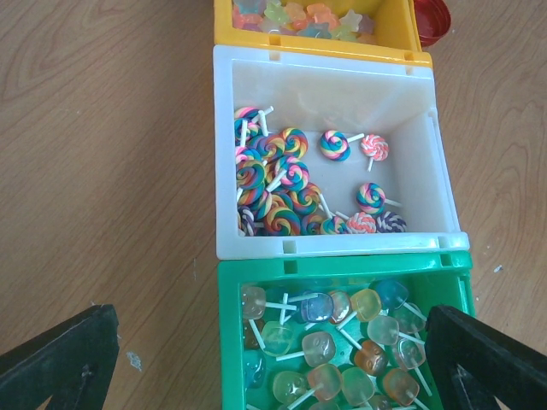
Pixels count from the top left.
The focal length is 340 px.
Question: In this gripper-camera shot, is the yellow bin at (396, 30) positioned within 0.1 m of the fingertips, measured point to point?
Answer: no

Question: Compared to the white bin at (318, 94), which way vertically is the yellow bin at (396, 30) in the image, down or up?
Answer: up

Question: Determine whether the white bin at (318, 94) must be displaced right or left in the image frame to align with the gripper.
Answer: left

